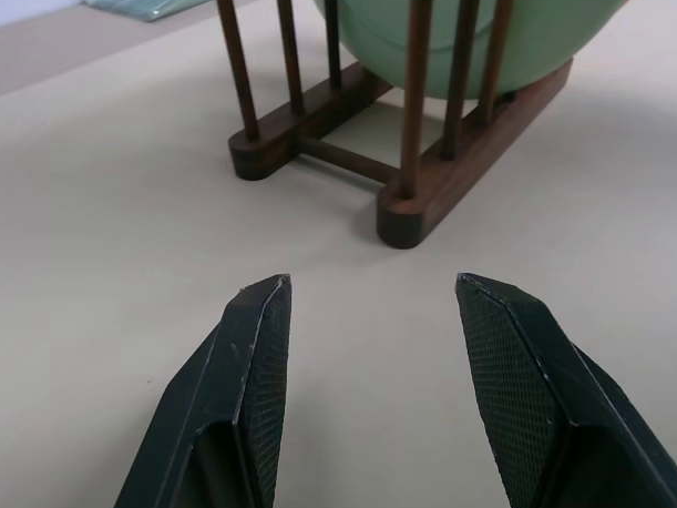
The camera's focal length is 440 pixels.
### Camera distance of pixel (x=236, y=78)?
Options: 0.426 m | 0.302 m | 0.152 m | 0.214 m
0.214 m

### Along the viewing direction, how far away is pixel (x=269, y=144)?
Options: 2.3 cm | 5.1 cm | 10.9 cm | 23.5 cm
23.5 cm

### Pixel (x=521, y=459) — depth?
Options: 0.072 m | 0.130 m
0.072 m

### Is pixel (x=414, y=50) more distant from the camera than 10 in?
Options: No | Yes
No

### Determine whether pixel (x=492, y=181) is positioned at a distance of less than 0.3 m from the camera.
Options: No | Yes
Yes

